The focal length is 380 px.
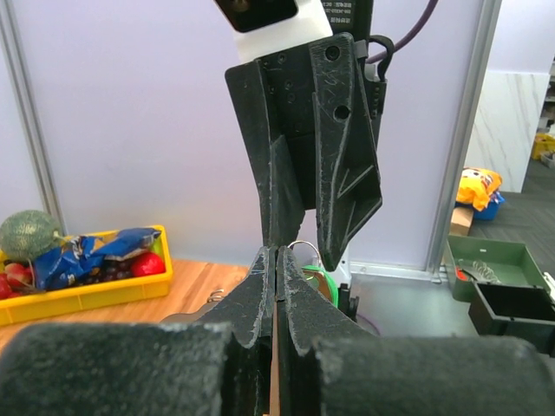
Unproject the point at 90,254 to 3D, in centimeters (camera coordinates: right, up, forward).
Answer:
(-39.2, -9.7, 78.2)

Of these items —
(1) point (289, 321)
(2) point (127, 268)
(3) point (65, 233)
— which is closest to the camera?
(1) point (289, 321)

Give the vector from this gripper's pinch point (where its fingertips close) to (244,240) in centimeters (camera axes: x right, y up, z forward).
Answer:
(-8.8, -6.7, 84.6)

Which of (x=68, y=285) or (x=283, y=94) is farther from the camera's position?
(x=68, y=285)

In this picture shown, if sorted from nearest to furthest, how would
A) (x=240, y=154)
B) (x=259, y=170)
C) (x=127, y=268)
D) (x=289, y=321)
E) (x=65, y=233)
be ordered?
1. (x=289, y=321)
2. (x=259, y=170)
3. (x=127, y=268)
4. (x=240, y=154)
5. (x=65, y=233)

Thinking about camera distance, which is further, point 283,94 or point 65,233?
point 65,233

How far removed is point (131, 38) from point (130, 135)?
0.729 ft

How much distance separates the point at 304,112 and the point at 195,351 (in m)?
0.20

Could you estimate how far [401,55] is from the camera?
2.474 feet

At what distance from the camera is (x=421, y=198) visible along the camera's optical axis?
0.87 m

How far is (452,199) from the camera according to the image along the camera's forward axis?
84.8 centimetres

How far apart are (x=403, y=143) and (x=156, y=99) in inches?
22.59

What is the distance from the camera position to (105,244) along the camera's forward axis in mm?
834

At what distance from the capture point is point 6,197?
89.5cm

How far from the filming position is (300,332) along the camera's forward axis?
0.07 m

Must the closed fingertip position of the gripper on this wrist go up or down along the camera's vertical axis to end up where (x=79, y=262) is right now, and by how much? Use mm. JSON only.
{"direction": "down", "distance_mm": 91}

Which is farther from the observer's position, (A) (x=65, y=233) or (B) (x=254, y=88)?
(A) (x=65, y=233)

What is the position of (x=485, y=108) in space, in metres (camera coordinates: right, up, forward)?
(1.933, 0.925, 3.466)

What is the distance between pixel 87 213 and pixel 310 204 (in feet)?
3.16

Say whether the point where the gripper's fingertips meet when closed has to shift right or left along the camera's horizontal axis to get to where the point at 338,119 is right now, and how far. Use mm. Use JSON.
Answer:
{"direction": "right", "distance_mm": 33}

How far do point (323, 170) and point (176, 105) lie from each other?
76.9cm

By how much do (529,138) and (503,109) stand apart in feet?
1.28

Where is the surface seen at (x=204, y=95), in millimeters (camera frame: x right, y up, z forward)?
(-167, 256, 857)

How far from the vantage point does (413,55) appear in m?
0.75

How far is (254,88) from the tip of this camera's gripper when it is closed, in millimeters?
107

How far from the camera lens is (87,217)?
1.04 metres

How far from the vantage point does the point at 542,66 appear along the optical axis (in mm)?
3316
